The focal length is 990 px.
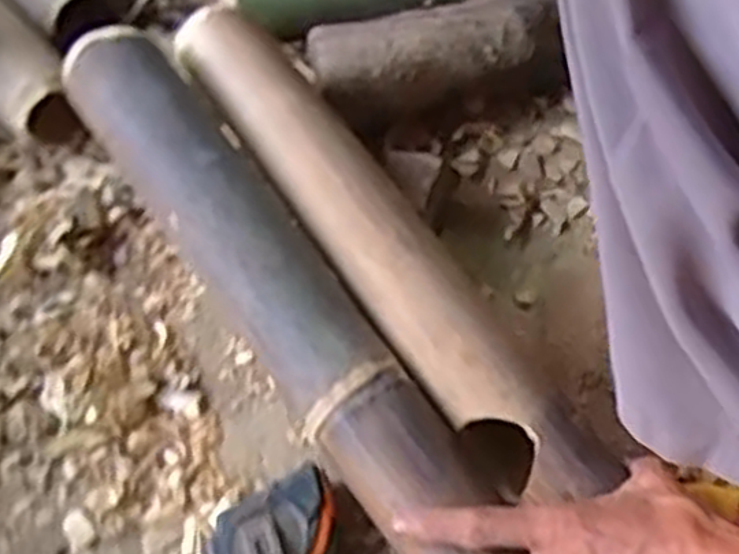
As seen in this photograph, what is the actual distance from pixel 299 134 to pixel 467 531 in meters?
0.243

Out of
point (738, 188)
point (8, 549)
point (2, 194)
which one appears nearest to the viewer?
point (738, 188)

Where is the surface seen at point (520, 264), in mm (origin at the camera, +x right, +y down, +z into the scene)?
(97, -8, 621)

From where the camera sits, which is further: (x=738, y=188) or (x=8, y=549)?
(x=8, y=549)

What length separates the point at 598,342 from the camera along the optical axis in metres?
0.583

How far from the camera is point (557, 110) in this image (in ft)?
2.165

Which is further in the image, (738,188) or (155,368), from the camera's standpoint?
(155,368)

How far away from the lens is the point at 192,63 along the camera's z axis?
0.612 metres

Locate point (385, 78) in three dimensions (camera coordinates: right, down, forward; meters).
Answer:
(0.012, -0.120, 0.612)

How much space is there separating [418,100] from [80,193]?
8.62 inches

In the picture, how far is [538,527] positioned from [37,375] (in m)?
0.324

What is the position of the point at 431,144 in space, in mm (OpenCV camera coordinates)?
(42, -86, 650)

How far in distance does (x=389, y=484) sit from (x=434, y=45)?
11.07 inches

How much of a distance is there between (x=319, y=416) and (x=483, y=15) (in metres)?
0.279

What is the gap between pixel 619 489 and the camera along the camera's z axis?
46.5 cm

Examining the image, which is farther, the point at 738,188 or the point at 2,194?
the point at 2,194

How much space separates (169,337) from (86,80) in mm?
154

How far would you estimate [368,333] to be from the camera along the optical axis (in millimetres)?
518

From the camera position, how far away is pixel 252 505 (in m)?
0.541

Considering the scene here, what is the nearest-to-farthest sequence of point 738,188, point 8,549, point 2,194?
point 738,188
point 8,549
point 2,194

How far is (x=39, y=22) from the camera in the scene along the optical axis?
26.75 inches

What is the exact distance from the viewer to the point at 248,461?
23.19 inches

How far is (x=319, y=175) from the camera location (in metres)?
0.554
